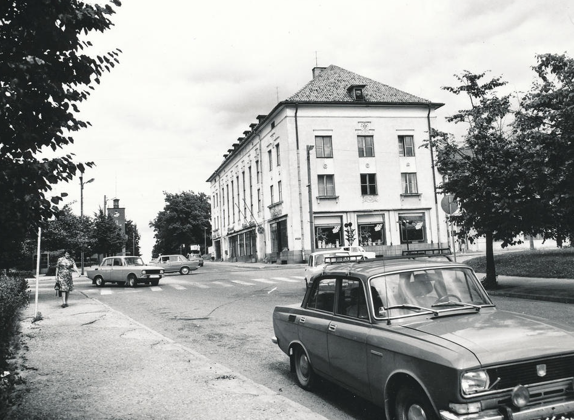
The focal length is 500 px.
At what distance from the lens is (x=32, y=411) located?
5242 mm

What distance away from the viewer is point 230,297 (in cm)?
1811

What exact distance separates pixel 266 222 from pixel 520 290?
125 ft

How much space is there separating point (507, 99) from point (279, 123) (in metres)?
32.7

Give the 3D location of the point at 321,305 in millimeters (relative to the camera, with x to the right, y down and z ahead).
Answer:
(405, 1121, 5859)

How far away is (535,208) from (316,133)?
31705mm

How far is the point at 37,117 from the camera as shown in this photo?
400 cm

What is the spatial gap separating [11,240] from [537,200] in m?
14.2

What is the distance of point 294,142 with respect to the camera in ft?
147

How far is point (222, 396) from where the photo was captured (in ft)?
18.4

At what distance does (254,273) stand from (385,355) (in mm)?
29269

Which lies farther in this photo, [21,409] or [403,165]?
[403,165]

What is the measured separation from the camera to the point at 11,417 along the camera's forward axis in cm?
496

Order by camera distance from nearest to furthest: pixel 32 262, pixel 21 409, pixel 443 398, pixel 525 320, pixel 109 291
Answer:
1. pixel 443 398
2. pixel 525 320
3. pixel 21 409
4. pixel 109 291
5. pixel 32 262

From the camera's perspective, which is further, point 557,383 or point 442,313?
point 442,313

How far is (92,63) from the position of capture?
4239mm

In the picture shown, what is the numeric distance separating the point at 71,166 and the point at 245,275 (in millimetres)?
27496

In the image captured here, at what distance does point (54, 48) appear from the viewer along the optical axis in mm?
4002

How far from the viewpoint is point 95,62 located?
4274mm

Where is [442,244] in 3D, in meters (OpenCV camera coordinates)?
(14.23, 3.17, 45.91)

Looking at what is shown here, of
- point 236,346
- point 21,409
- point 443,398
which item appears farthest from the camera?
point 236,346

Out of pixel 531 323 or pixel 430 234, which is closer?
pixel 531 323

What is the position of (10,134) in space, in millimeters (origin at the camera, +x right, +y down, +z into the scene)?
(-2124, -576, 3856)
